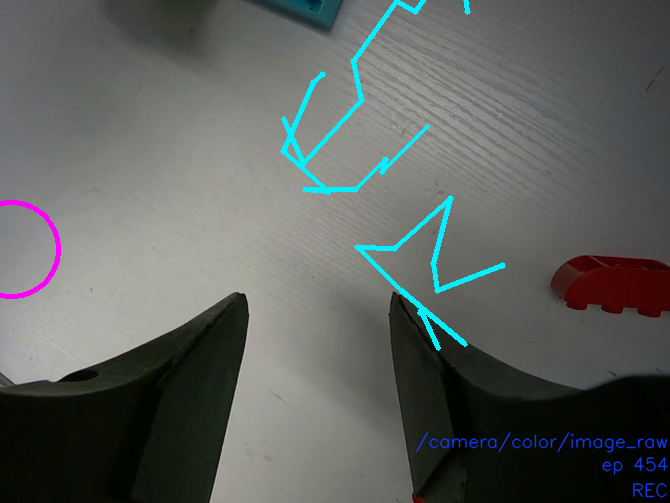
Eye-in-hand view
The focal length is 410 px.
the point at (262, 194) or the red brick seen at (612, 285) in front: The red brick seen at (612, 285).
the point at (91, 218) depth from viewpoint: 0.31 metres.
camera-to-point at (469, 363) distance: 0.09 metres.
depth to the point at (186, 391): 0.09 metres.
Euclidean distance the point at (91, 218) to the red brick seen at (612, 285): 0.34 metres.
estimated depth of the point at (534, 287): 0.23 metres.
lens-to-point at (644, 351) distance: 0.22 metres.
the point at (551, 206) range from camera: 0.22 metres.
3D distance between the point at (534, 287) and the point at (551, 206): 0.05 metres.
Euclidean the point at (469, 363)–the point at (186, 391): 0.06 metres.
